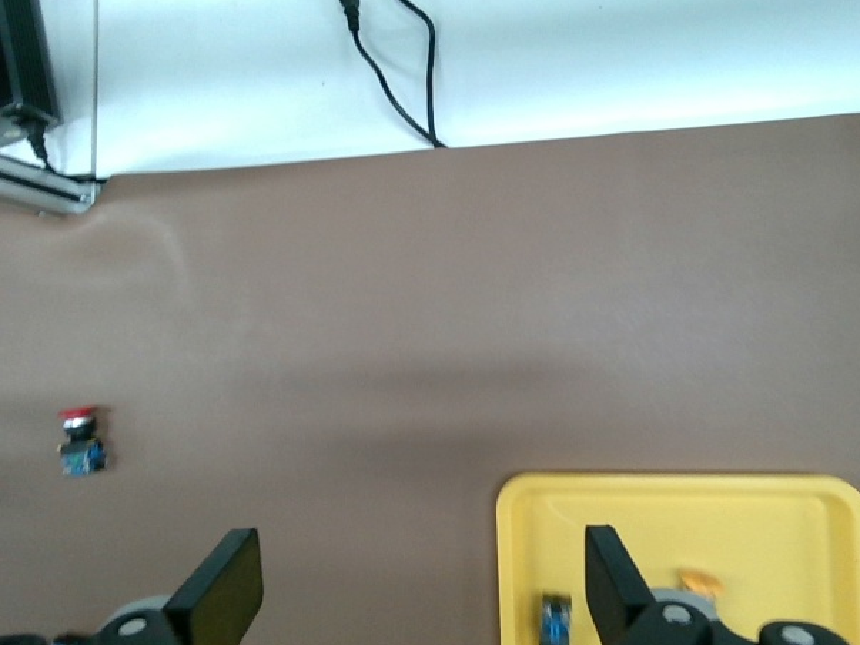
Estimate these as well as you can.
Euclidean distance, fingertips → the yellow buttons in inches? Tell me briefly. Estimated at 17 inches.
